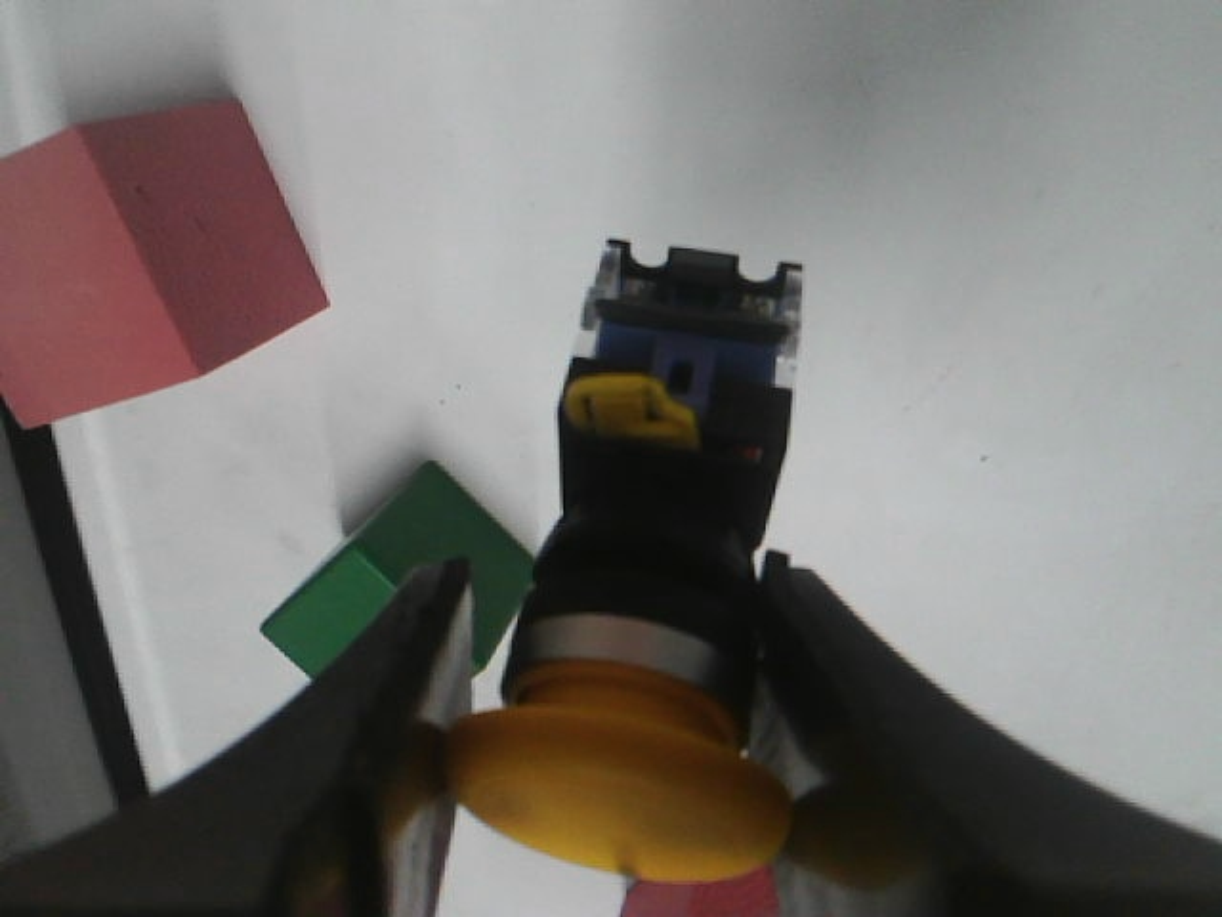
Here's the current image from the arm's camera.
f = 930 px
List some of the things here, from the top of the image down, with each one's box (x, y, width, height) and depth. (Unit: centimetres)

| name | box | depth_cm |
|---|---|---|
| red block | [0, 101, 327, 325] | 21.2 |
| green block | [262, 462, 271, 214] | 26.9 |

